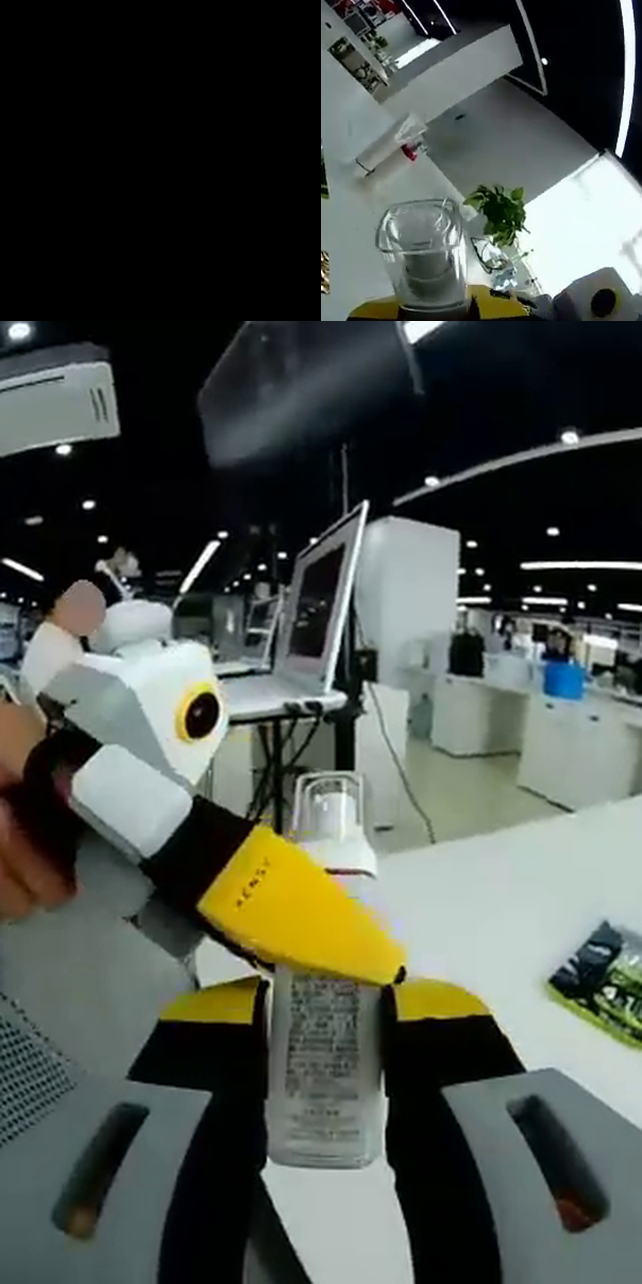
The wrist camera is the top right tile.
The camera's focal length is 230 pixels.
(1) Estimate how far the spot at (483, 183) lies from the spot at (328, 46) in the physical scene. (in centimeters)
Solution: 252.6 centimeters
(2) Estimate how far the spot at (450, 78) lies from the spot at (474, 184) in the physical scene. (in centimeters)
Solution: 147.6 centimeters
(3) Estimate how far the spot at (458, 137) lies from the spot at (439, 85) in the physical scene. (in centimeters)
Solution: 99.5 centimeters
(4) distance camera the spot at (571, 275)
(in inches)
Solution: 83.9 inches
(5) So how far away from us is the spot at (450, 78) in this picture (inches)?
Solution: 111.4 inches
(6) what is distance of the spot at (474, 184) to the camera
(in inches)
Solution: 121.2 inches
